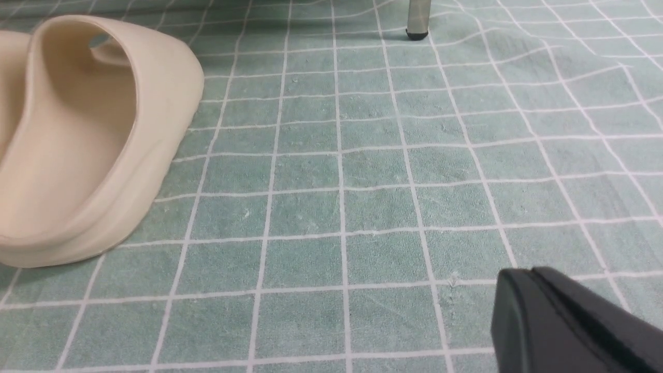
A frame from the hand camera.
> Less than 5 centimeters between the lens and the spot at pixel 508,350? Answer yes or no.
no
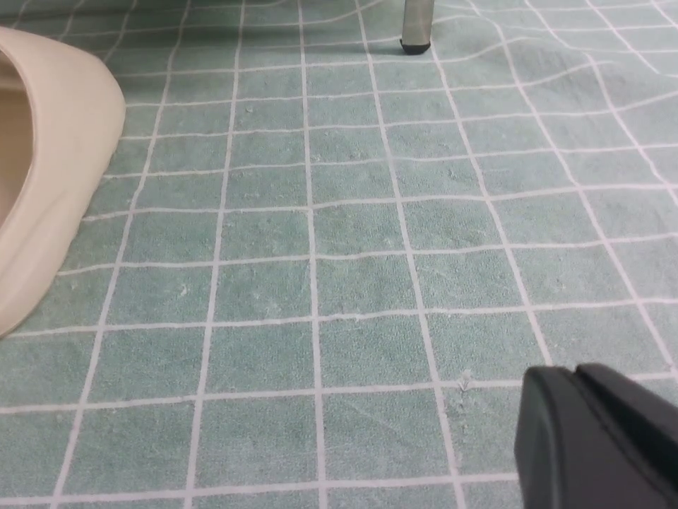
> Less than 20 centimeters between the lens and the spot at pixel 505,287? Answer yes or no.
no
